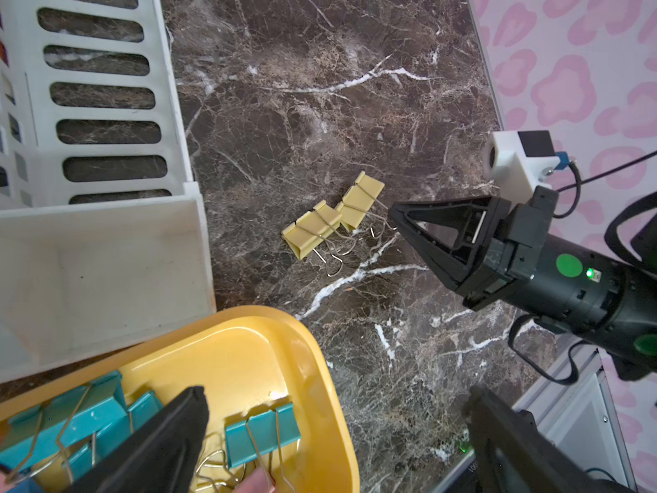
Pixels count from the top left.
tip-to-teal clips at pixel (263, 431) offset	Left 5.4 cm, then down 11.9 cm, then forward 6.2 cm
